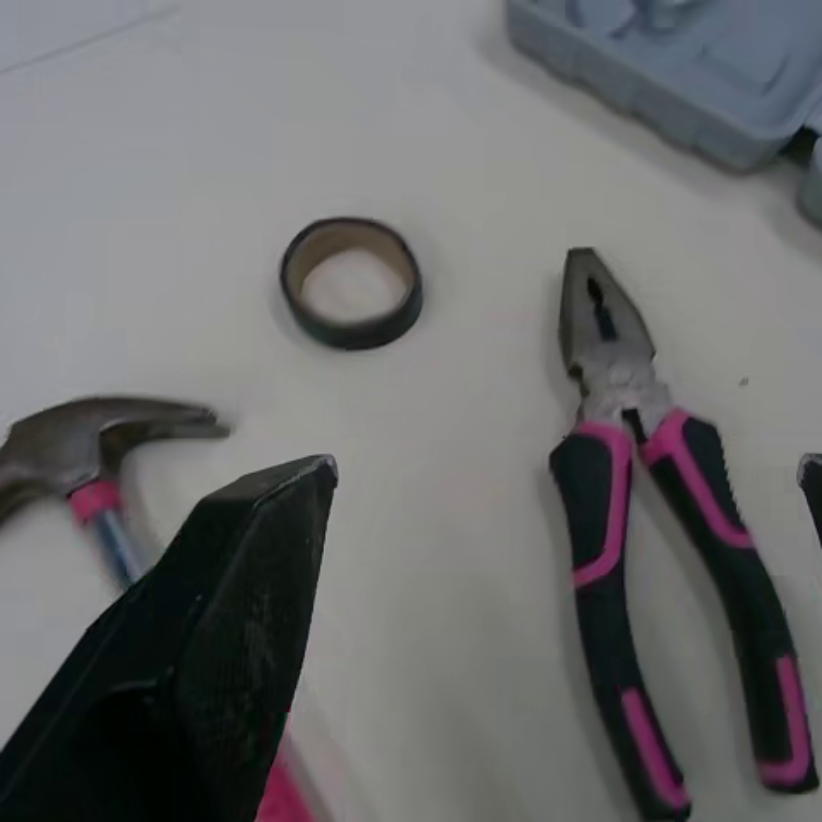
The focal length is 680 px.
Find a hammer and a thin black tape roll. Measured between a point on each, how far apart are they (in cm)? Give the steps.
Hammer: pixel (62, 452), depth ≈ 17.1 cm
Thin black tape roll: pixel (336, 235), depth ≈ 21.6 cm
Offset across the image ≈ 8.9 cm
Depth offset = 21.6 - 17.1 = 4.5 cm
Distance = √(offset across the image² + depth offset²) = √(8.9² + 4.5²) = 10.0 cm
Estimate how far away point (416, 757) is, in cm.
16.4
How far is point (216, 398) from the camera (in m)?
0.200
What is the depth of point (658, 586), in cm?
18.9
